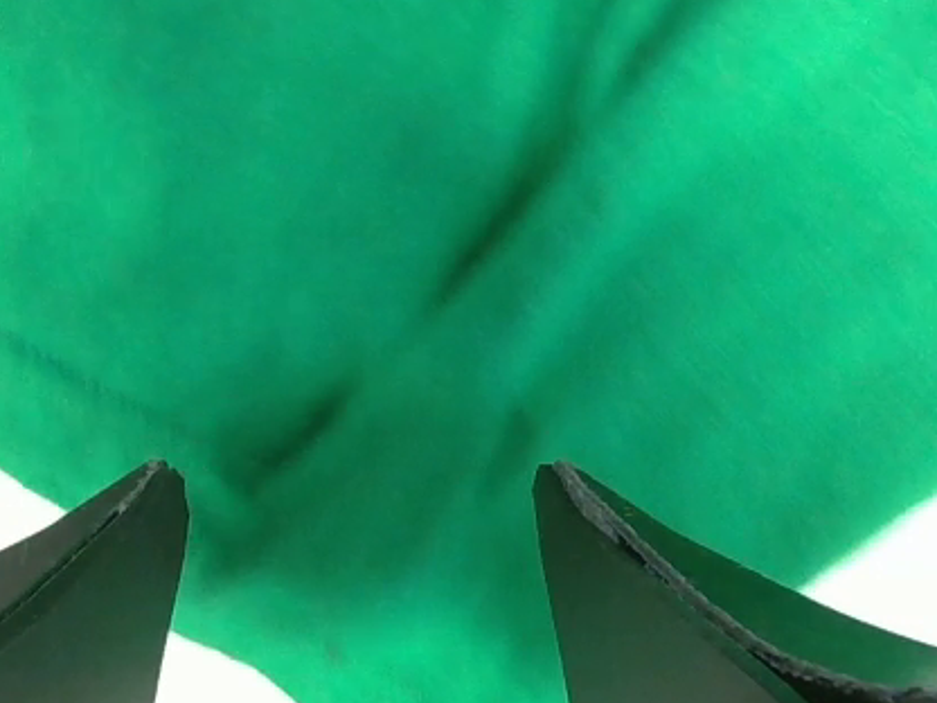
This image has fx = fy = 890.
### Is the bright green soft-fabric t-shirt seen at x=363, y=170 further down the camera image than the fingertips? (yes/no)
No.

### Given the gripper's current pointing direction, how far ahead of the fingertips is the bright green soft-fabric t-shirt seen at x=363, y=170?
3.6 cm.

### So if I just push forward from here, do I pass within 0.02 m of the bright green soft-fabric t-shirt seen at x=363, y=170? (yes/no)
No.

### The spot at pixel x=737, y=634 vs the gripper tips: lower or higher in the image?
Lower.

